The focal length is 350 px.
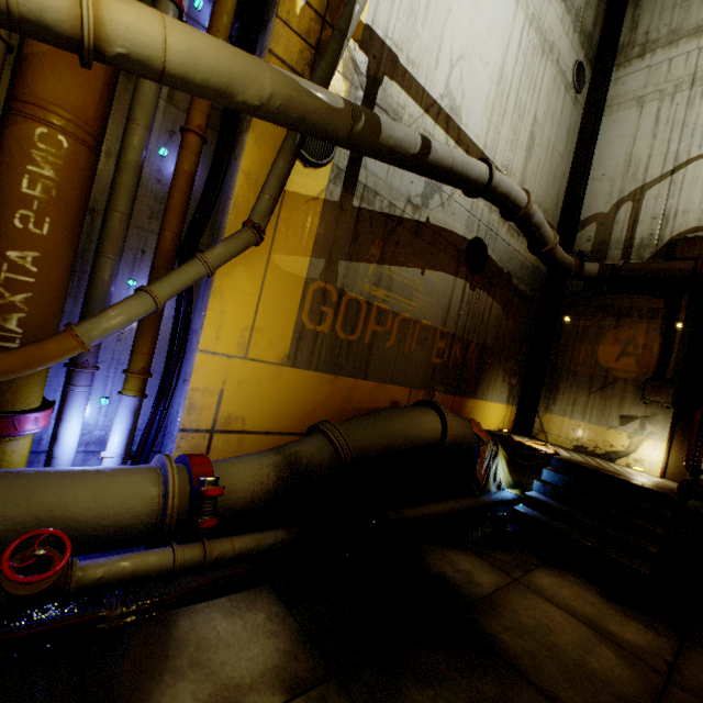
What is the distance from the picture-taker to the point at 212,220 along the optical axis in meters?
4.88

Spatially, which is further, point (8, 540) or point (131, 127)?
point (131, 127)

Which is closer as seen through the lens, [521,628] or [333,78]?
[521,628]

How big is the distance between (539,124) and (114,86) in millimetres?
9752

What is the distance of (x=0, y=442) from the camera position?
10.9 ft

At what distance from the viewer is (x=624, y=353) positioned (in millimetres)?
9023

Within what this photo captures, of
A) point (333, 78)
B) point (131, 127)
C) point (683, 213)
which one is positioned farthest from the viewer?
point (683, 213)

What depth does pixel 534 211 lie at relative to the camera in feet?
23.5

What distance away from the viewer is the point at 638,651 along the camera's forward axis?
3.67 meters

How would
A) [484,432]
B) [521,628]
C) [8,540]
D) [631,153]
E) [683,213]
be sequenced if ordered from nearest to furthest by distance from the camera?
1. [8,540]
2. [521,628]
3. [484,432]
4. [683,213]
5. [631,153]

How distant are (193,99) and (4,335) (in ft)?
10.8

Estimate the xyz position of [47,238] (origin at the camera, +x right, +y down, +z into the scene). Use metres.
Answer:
(-2.88, -1.07, 3.33)

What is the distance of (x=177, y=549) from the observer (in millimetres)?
3102

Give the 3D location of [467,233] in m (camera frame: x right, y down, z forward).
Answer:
(2.59, -2.64, 7.85)

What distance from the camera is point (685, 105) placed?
8984mm

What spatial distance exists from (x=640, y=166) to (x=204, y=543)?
42.6ft

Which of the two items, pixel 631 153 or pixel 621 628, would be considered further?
pixel 631 153

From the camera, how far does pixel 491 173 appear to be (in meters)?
5.96

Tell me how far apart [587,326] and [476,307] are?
3.78 m

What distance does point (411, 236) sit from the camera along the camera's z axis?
22.1 ft

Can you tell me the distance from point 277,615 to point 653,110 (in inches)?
552

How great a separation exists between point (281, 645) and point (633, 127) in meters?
13.9

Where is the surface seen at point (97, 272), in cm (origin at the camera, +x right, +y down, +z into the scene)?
(-278, -86, 384)
